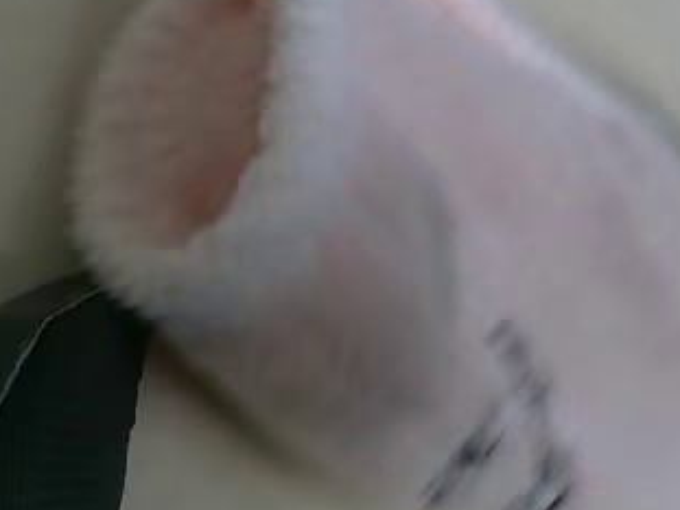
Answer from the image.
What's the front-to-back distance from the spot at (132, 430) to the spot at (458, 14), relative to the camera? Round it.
~0.06 m
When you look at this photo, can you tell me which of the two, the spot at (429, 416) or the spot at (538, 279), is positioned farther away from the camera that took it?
The spot at (538, 279)
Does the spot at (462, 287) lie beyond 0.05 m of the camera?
Yep
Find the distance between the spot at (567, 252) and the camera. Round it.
~0.14 m
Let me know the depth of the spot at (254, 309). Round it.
~0.09 m
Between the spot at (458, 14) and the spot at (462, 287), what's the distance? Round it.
~0.06 m
